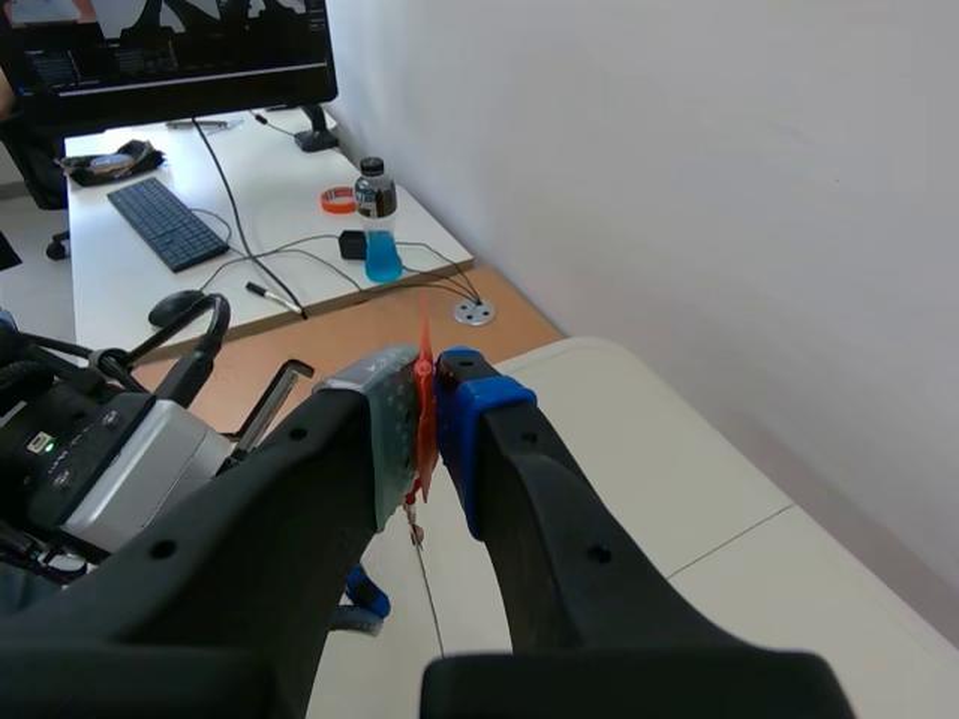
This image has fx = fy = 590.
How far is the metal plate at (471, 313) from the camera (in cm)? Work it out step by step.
Real size ≈ 7.1 cm
Opposite edges: (454, 313), (495, 313)
Apparent size = 495 - 454 = 41 px
Depth = focal length * real size / apparent size = 590 * 7.1 / 41 = 102.2 cm
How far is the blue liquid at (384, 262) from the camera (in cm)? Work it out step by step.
Real size ≈ 9.4 cm
Opposite edges: (384, 231), (384, 282)
Apparent size = 282 - 231 = 51 px
Depth = focal length * real size / apparent size = 590 * 9.4 / 51 = 108.7 cm
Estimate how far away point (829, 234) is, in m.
0.532
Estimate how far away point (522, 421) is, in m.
0.097
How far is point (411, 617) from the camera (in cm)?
41.9
